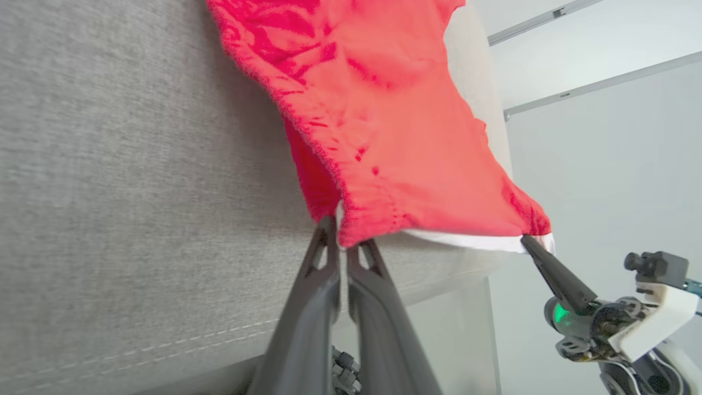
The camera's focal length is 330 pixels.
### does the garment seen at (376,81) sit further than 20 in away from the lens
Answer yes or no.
no

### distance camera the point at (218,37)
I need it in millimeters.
137 mm

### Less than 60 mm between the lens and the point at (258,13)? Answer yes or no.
no

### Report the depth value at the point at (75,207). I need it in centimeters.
9.8 cm

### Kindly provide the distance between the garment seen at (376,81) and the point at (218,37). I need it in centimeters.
10.5 cm

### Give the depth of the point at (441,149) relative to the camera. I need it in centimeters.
27.0 cm

